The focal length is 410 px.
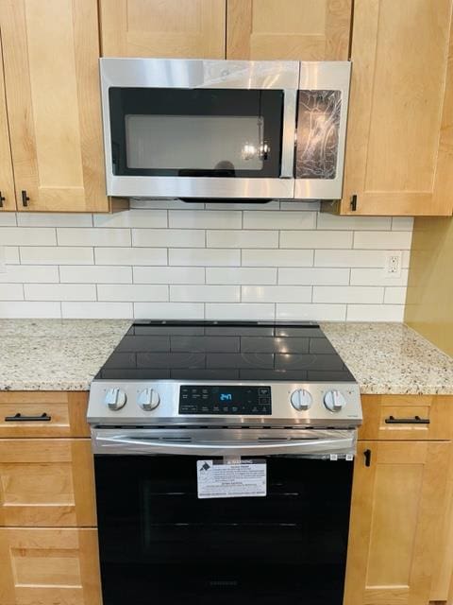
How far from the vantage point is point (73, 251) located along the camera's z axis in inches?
71.4

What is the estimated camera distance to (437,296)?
1584 millimetres

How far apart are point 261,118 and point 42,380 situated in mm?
1089

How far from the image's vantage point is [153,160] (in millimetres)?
1388

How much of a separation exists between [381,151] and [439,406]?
871 millimetres

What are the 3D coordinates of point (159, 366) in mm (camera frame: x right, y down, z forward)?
(-225, 212, 1366)

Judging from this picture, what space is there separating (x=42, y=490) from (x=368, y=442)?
42.0 inches

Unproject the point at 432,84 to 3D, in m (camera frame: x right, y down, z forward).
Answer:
(0.69, -0.73, 1.38)

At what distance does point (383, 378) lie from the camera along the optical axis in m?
1.29

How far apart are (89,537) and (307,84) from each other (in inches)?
65.2

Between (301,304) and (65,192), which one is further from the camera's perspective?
(301,304)

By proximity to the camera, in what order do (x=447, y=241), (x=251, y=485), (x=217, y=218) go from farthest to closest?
(x=217, y=218)
(x=447, y=241)
(x=251, y=485)

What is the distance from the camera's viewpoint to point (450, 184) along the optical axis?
1448 mm

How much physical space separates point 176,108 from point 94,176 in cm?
37

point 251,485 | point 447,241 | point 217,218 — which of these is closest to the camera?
point 251,485

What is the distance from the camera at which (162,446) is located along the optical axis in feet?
3.99

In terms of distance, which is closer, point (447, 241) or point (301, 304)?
point (447, 241)

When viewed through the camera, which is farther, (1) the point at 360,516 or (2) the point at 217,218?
(2) the point at 217,218

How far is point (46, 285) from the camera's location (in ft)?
6.04

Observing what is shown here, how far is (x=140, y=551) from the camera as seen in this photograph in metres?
1.31

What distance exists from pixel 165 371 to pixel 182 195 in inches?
23.5

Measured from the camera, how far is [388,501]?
1351 mm

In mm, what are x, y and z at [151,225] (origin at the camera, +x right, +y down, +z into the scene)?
(-328, -336, 1790)
